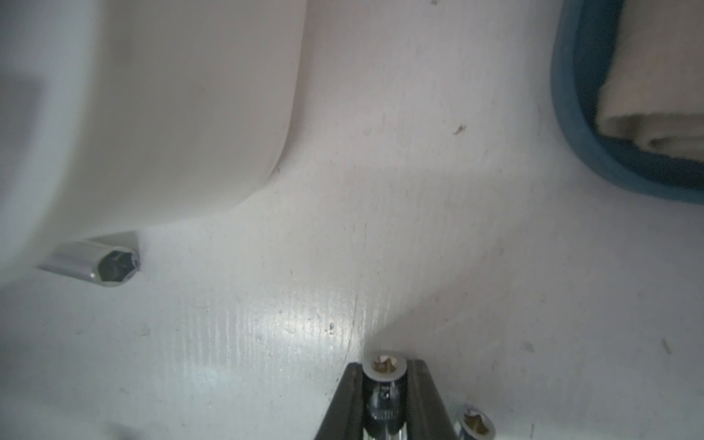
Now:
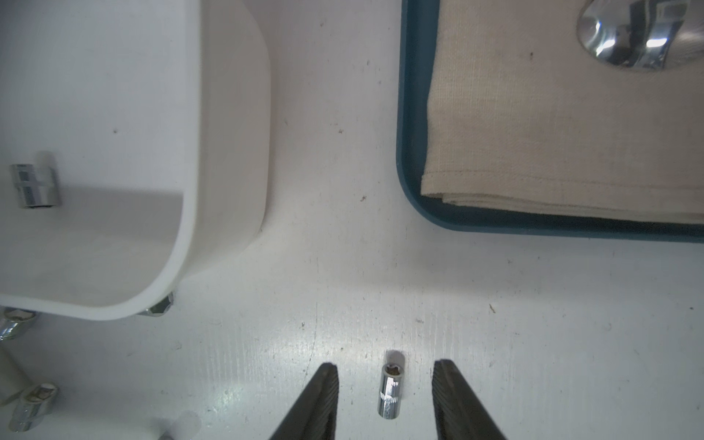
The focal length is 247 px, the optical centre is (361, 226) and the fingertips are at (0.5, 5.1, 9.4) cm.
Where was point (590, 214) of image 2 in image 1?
out of view
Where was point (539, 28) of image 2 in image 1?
out of view
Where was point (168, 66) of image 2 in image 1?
out of view
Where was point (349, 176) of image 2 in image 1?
[442, 84]
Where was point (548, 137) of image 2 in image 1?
out of view
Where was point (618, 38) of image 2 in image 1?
out of view
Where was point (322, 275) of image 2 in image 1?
[372, 253]
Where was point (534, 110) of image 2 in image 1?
out of view
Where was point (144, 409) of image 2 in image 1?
[98, 408]
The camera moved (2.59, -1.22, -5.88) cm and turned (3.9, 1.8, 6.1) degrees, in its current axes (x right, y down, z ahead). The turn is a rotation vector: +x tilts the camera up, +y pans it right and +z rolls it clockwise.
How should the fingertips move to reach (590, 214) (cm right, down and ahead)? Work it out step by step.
In image 1: out of view, so can't triangulate
Estimated depth ≈ 11.5 cm
Right of the camera = (x - centre x) · depth / focal length = (590 - 361) · 11.5 / 247 = 10.7 cm
Down from the camera = (y - centre y) · depth / focal length = (214 - 226) · 11.5 / 247 = -0.6 cm
Offset = (right, down, depth) - fingertips = (10.7, -0.6, 11.5) - (0.5, 5.1, 9.4) = (10.2, -5.7, 2.1) cm
Is that point where the fingertips would close? no
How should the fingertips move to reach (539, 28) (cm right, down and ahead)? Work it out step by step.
In image 1: out of view, so can't triangulate
Estimated depth ≈ 11.4 cm
Right of the camera ≈ 8.2 cm
Down from the camera ≈ -8.6 cm
Offset = (right, down, depth) - fingertips = (8.2, -8.6, 11.4) - (0.5, 5.1, 9.4) = (7.7, -13.7, 2.0) cm
Is that point where the fingertips would close? no
